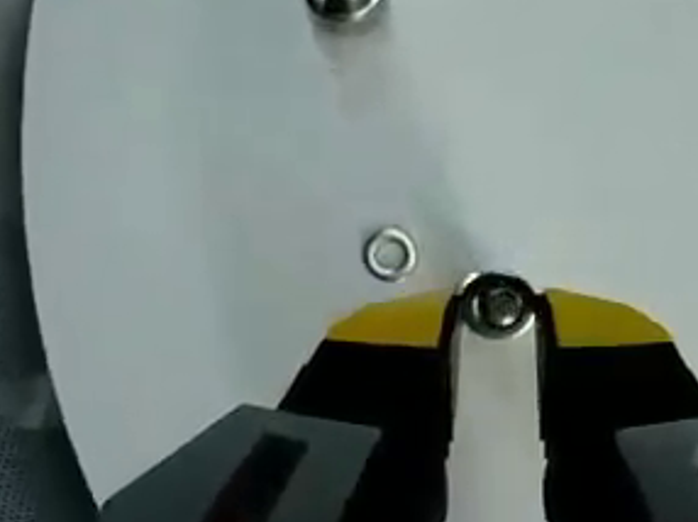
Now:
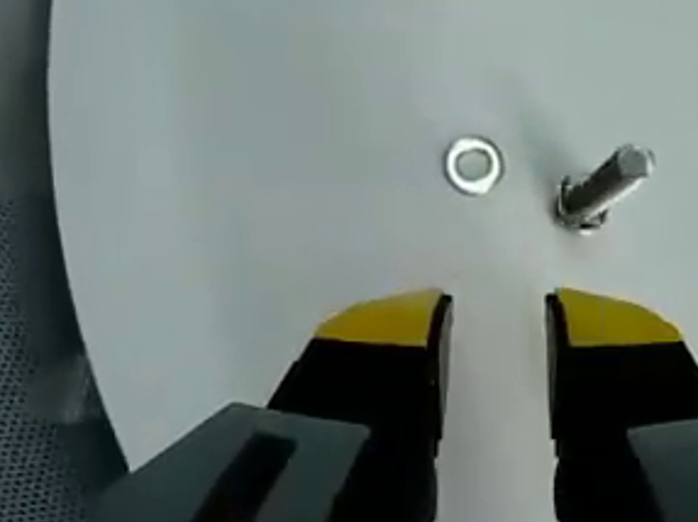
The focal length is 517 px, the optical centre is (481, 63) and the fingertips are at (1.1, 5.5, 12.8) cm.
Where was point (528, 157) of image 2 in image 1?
[442, 246]
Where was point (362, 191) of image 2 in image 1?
[291, 269]
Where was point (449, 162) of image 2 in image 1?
[370, 251]
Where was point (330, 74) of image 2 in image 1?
[267, 160]
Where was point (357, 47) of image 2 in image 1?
[293, 136]
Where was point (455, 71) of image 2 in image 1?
[380, 165]
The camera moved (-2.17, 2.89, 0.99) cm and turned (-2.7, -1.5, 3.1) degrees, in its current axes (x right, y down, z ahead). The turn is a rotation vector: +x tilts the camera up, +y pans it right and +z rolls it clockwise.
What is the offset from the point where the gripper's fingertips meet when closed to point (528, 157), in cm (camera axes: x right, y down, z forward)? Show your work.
In image 1: (442, 246)
Lens distortion: too large to triangulate
Depth by eye ≈ 16.9 cm
Right of the camera = (x - centre x) * depth / focal length = (528 - 481) * 16.9 / 517 = 1.5 cm
Down from the camera = (y - centre y) * depth / focal length = (157 - 63) * 16.9 / 517 = 3.1 cm
Offset = (right, down, depth) - fingertips = (1.5, 3.1, 16.9) - (1.1, 5.5, 12.8) = (0.4, -2.4, 4.1) cm
Between the fingers? no
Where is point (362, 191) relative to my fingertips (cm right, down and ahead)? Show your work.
In image 1: (291, 269)
Lens distortion: too large to triangulate
Depth by eye ≈ 16.2 cm
Right of the camera ≈ -3.9 cm
Down from the camera ≈ 4.2 cm
Offset = (right, down, depth) - fingertips = (-3.9, 4.2, 16.2) - (1.1, 5.5, 12.8) = (-5.0, -1.3, 3.4) cm
Between the fingers? no
